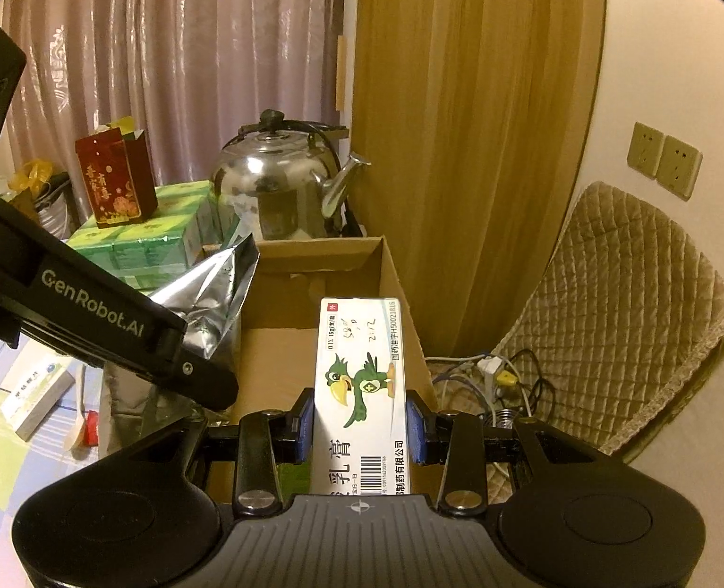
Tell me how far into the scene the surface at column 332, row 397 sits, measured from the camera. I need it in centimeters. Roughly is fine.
It's roughly 12 centimeters from the lens.
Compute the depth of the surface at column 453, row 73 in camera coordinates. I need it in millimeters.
I'd say 512 millimeters.
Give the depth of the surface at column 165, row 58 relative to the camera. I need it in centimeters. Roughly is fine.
About 103 centimeters from the camera.
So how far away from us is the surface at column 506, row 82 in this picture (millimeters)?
About 519 millimeters.
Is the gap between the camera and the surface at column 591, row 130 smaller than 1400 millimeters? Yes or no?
yes
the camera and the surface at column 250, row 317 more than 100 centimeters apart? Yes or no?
no
